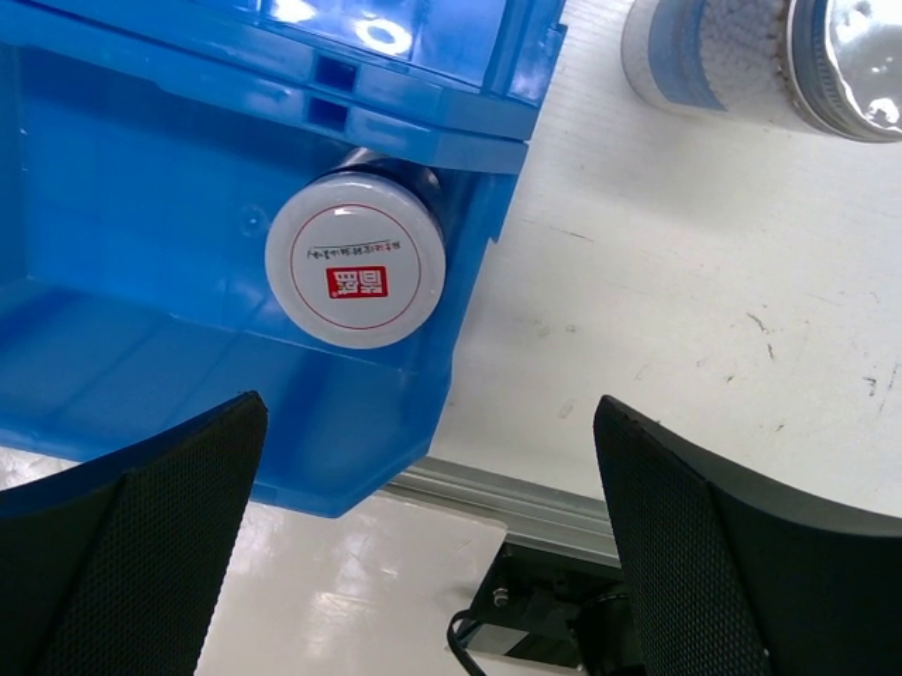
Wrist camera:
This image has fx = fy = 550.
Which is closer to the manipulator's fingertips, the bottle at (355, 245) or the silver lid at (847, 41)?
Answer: the bottle
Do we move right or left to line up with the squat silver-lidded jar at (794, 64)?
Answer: right
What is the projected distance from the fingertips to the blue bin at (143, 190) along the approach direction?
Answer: approx. 0.147 metres
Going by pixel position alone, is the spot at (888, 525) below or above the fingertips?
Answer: below
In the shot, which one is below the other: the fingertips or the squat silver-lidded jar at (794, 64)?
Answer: the fingertips
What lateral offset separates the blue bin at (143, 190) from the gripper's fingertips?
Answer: 0.147 metres to the left
